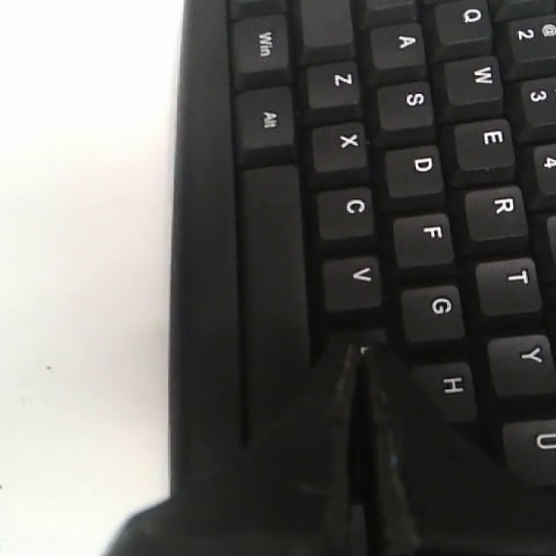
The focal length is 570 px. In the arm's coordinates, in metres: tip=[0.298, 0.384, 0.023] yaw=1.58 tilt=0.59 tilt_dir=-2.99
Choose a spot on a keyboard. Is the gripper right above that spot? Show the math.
Keyboard: pixel (473, 184)
Spot straight below the gripper: (364, 412)
Offset right in the image ≈ 0.028 m
Offset up in the image ≈ 0.059 m
Image right, in the arm's axes = (cos(yaw), sin(yaw)) = (cos(1.58), sin(1.58)) = (-0.009, 1.000)
Image up, in the arm's axes = (-sin(yaw), cos(yaw)) = (-1.000, -0.009)
Move = offset right · image right + offset up · image up = 0.028 · (-0.009, 1.000) + 0.059 · (-1.000, -0.009) = (-0.059, 0.027) m
New position = tip + move = (0.298, 0.384) + (-0.059, 0.027) = (0.239, 0.411) m
Distance to move = √((-0.059)² + 0.027²) = 0.065 m
Lined up (within 0.02 m)? 0.065 ≥ 0.02, so no
